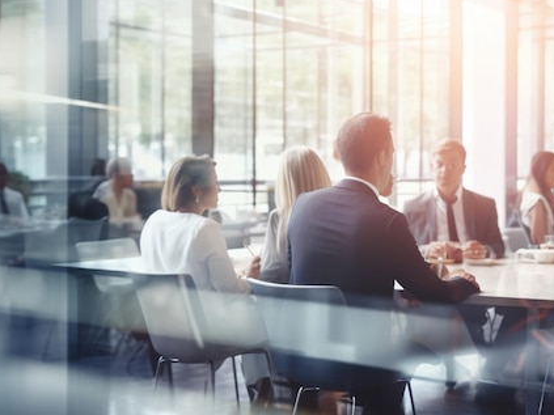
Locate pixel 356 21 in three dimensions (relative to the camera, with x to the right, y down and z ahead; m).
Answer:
(0.84, -1.96, 9.70)

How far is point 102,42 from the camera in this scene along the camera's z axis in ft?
35.1

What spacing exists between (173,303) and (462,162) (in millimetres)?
2134

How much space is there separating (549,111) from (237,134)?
3.58m

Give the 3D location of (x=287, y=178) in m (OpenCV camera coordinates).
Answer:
(0.05, -0.13, 4.03)

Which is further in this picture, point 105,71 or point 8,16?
point 105,71

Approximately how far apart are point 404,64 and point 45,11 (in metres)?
3.63

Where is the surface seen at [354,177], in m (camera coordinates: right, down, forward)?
(0.28, -0.11, 3.34)

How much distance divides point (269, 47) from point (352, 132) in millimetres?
6909

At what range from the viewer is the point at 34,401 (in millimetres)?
3136

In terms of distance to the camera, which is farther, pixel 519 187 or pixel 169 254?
pixel 519 187

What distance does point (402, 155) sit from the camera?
9466 millimetres

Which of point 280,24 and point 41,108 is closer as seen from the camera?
point 41,108

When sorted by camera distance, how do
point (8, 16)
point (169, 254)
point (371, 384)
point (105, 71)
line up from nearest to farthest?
point (371, 384)
point (169, 254)
point (8, 16)
point (105, 71)

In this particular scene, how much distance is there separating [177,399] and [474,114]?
209 inches

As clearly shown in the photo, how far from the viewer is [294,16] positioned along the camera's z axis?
35.2 ft

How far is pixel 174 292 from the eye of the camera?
3596mm

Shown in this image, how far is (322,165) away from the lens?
13.3ft

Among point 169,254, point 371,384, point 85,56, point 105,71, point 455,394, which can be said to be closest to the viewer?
point 371,384

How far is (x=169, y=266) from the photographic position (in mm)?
3990

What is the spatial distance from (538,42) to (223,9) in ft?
10.9

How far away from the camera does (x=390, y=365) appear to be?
3339 mm

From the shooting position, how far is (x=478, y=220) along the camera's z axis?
201 inches
